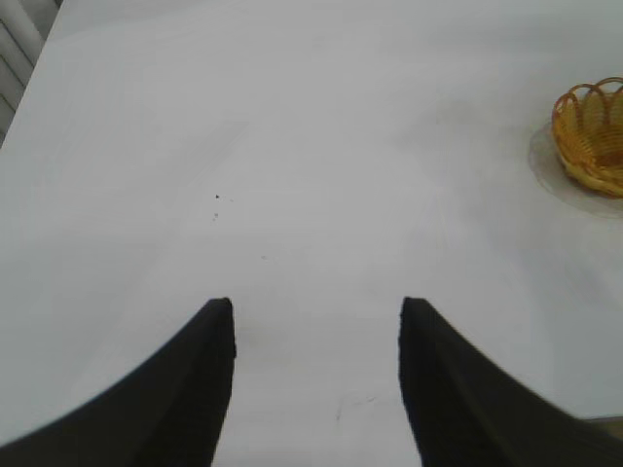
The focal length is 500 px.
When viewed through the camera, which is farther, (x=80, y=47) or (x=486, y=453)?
(x=80, y=47)

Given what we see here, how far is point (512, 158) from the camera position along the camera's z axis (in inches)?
17.58

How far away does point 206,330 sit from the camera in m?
0.101

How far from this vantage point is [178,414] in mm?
78

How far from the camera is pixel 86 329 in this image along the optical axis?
35.6 cm

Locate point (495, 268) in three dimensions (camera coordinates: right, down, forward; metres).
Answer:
(0.135, 0.036, 0.383)

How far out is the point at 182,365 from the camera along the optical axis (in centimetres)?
8.8

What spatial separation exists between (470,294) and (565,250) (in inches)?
3.44

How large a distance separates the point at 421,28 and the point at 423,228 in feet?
0.872

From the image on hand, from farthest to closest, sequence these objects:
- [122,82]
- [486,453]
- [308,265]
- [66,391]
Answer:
[122,82] → [308,265] → [66,391] → [486,453]

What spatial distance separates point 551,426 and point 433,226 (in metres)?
0.341

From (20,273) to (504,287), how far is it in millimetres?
361

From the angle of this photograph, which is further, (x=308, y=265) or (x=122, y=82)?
(x=122, y=82)

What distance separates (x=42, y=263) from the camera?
0.386m

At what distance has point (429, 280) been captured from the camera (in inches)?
14.84

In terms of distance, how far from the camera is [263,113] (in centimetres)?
48.0

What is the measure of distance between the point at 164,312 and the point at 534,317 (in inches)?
10.43

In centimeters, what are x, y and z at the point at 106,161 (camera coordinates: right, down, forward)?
(-18.6, -5.2, 44.5)

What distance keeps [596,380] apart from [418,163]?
0.212m

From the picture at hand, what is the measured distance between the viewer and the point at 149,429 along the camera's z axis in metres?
0.069

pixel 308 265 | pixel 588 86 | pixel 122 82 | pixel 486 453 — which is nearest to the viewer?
pixel 486 453

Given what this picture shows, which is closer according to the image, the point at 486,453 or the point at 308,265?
the point at 486,453

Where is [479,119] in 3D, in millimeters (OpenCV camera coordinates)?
(152, -95, 475)
